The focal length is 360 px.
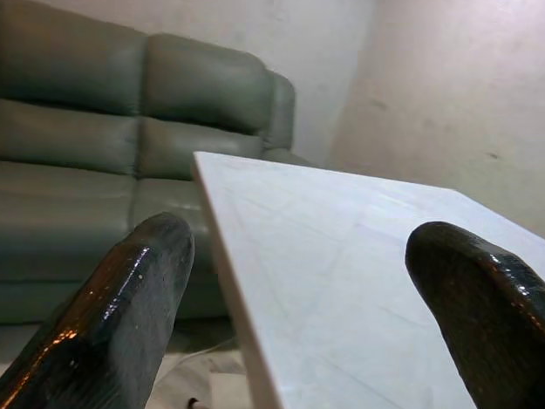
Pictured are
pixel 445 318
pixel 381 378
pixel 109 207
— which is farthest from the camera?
pixel 109 207

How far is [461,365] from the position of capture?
0.256 ft

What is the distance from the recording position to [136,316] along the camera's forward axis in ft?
0.212

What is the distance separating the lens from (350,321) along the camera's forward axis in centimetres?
33.1

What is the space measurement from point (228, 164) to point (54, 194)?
0.566 meters

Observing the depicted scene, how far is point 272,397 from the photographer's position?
9.39 inches

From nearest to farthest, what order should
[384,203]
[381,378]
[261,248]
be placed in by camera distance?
[381,378] < [261,248] < [384,203]

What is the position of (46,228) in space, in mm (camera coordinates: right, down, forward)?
(-545, 59, 852)

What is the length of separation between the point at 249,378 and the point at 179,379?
832 millimetres

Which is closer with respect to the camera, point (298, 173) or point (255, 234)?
point (255, 234)

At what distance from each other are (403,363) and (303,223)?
263 mm

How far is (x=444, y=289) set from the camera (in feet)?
0.277

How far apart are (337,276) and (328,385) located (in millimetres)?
160

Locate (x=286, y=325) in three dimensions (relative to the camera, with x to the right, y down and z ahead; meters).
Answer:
(0.012, 0.104, 0.302)

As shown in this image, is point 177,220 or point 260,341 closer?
point 177,220

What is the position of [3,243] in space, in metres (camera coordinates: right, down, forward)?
(-0.623, 0.091, 0.818)

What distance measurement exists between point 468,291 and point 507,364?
1.6 centimetres

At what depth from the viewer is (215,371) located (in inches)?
41.44

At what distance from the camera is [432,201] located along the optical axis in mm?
817

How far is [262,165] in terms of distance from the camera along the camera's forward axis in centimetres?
80.3

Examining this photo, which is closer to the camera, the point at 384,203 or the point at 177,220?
the point at 177,220

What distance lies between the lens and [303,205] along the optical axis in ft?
1.981

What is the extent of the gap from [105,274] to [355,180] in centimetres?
80.9
